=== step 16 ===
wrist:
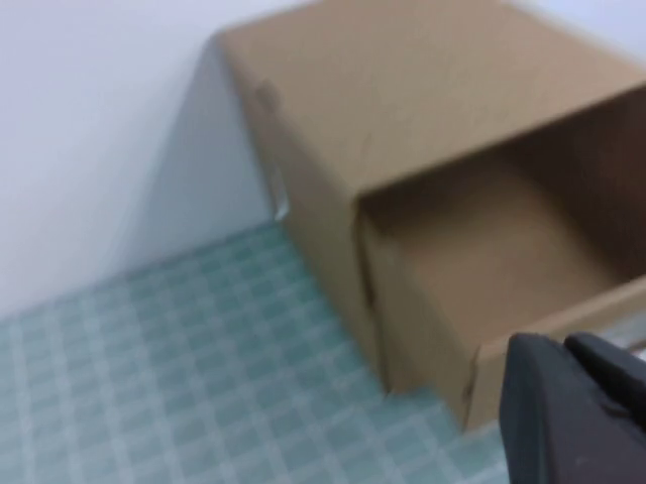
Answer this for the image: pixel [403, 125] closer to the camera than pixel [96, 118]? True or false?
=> true
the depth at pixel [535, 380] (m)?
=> 0.097 meters
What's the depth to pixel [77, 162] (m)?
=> 0.710 meters
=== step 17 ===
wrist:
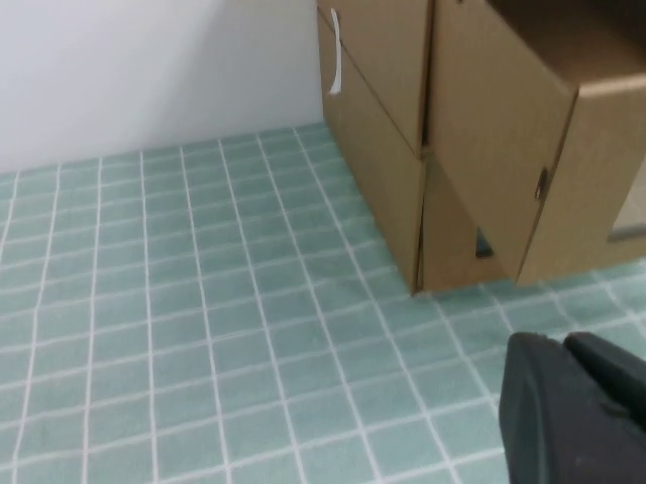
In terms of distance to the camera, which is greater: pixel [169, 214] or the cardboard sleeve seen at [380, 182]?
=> pixel [169, 214]
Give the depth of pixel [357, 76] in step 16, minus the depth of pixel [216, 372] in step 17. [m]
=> 0.080 meters
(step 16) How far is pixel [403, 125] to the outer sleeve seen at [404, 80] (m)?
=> 0.075 meters
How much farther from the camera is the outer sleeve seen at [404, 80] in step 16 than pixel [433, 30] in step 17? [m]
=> 0.167 meters
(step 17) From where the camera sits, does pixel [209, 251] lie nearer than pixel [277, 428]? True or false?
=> false
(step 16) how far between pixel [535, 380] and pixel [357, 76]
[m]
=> 0.520 meters
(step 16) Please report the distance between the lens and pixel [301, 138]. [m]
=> 0.525 meters
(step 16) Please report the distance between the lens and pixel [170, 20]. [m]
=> 0.643 meters
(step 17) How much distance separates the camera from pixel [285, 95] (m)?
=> 0.785 meters
